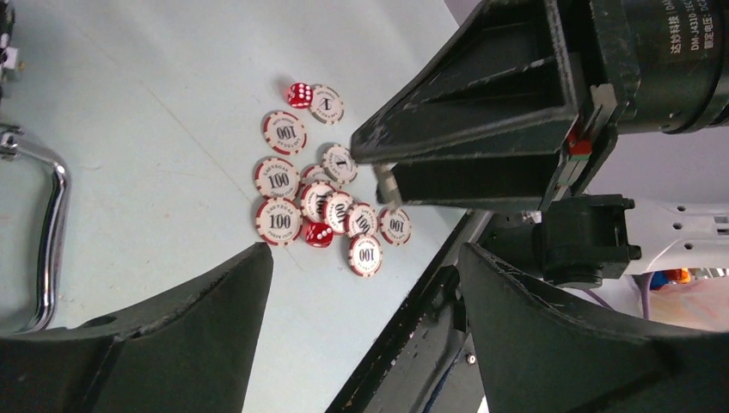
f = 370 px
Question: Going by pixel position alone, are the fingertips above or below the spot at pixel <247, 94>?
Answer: Below

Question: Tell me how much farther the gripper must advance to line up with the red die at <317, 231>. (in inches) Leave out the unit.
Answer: 3.9

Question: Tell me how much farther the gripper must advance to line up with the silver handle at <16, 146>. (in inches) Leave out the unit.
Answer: 2.7

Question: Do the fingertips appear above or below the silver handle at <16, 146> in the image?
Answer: Below

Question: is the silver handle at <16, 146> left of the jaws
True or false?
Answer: True

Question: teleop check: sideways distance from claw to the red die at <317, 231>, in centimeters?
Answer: 3.8 to the left

